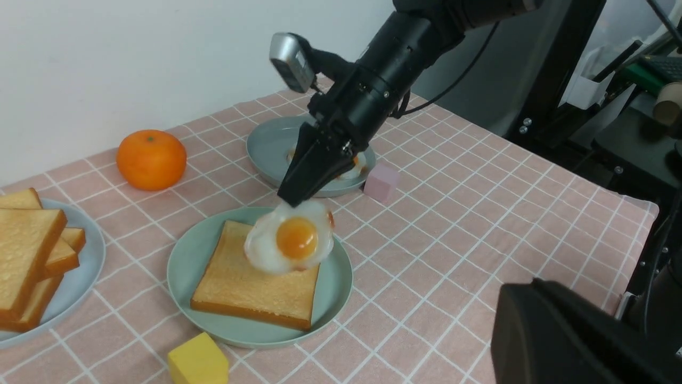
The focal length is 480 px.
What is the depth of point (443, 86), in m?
1.408
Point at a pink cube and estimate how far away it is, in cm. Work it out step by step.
Position in the image: (382, 177)
Opposite edges: (367, 175), (394, 189)
Size in the image = √((394 - 367)² + (189 - 175)²) = 30 px
Physical size ≈ 4.1 cm
Distance from the camera = focal length · physical size / size in the image = 480 · 4.1 / 30 = 65.6 cm
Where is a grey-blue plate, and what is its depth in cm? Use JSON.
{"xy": [81, 278], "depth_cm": 45.8}
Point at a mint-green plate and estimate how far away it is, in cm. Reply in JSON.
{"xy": [240, 332], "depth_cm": 44.9}
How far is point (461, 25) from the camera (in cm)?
45.1
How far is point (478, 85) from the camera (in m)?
1.536
